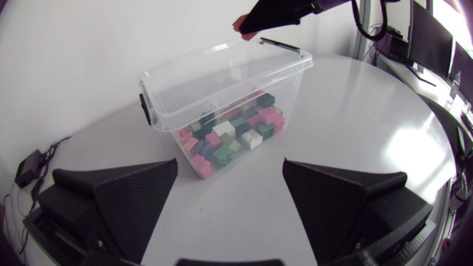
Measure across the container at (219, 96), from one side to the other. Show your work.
Actual size ~ 23.4 cm
Edge pixels: (214, 46), (252, 149)
Size in the image = sqrt((252 - 214)**2 + (149 - 46)**2) = 110 px
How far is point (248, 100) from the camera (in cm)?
23.0
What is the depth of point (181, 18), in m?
0.46
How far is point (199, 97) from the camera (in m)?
0.37
